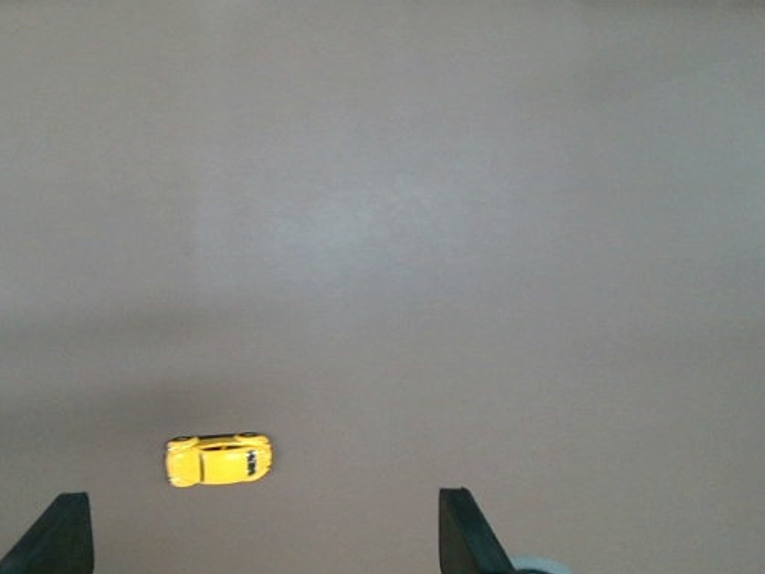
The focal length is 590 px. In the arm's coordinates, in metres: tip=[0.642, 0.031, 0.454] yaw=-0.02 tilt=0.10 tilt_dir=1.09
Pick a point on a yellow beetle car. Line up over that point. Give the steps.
Yellow beetle car: at (217, 458)
Going straight down, the gripper lands at: (271, 332)
Error right in the image ≈ -0.056 m
Error up in the image ≈ -0.120 m
Image right, in the arm's axes = (cos(yaw), sin(yaw)) = (cos(-0.02), sin(-0.02)) = (1.000, -0.020)
Image up, in the arm's axes = (-sin(yaw), cos(yaw)) = (0.020, 1.000)
Move = error right × image right + error up × image up = -0.056 × (1.000, -0.020) + (-0.120) × (0.020, 1.000) = (-0.058, -0.119) m
Target = tip + move = (0.642, 0.031) + (-0.058, -0.119) = (0.584, -0.088) m
Distance to move = √((-0.058)² + (-0.119)²) = 0.132 m
Already lined up (within 0.02 m)? 0.132 ≥ 0.02, so no
